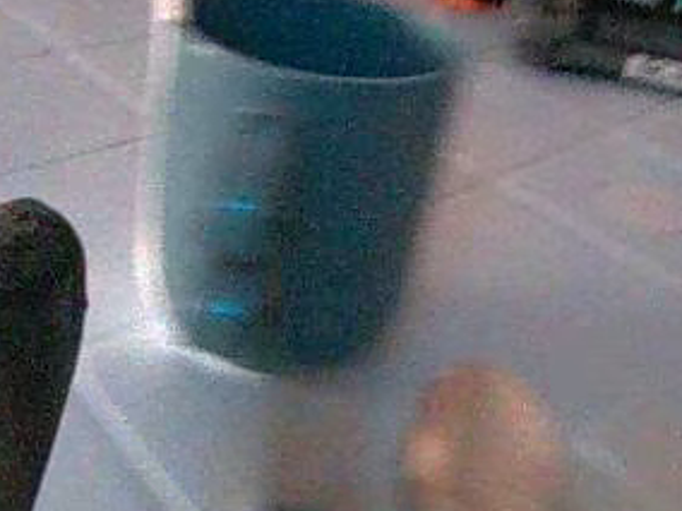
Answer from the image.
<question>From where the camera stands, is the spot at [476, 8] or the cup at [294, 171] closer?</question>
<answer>the cup at [294, 171]</answer>
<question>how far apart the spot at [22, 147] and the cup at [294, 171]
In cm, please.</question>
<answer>approx. 17.8 centimetres</answer>
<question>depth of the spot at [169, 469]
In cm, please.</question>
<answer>approx. 22.2 centimetres</answer>
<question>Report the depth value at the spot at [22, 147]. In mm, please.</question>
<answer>approx. 358 millimetres</answer>
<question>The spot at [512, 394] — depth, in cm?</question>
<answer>approx. 24.8 centimetres</answer>
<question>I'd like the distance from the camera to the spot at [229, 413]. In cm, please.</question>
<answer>approx. 24.1 centimetres</answer>
